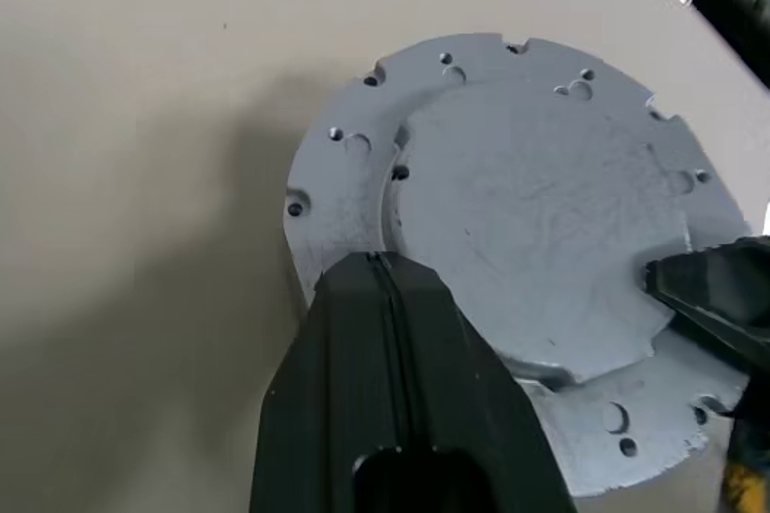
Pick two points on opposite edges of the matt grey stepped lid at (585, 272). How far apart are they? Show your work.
Actual span ≈ 9.9 cm
Edge pixels: (337, 95), (742, 385)
Apparent span = √((742 − 337)² + (385 − 95)²) = 498 px
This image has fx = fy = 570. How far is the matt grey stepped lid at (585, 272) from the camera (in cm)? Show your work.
Distance from the camera = focal length × actual span ÷ apparent span = 570 × 9.9 ÷ 498 = 11.3 cm
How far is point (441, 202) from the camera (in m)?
0.109
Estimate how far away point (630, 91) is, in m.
0.135
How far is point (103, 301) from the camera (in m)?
0.115
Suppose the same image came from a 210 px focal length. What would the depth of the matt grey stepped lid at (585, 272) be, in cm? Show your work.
Distance from the camera = focal length × actual span ÷ apparent span = 210 × 9.9 ÷ 498 = 4.2 cm
